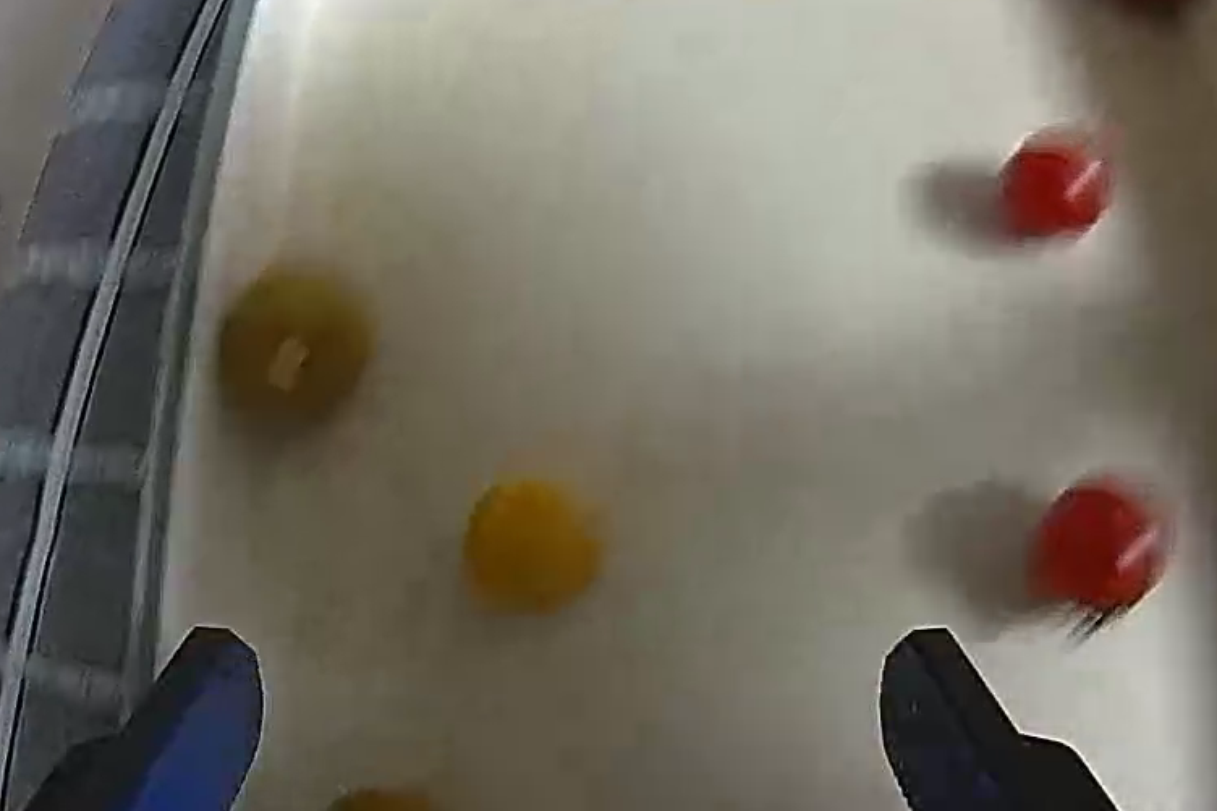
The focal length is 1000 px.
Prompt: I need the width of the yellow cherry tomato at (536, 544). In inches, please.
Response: around 0.8 inches

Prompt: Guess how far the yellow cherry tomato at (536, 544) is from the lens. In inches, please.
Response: around 5.9 inches

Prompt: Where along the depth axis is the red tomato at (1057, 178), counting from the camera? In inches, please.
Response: around 6.4 inches

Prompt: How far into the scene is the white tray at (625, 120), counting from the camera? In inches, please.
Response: around 7.7 inches

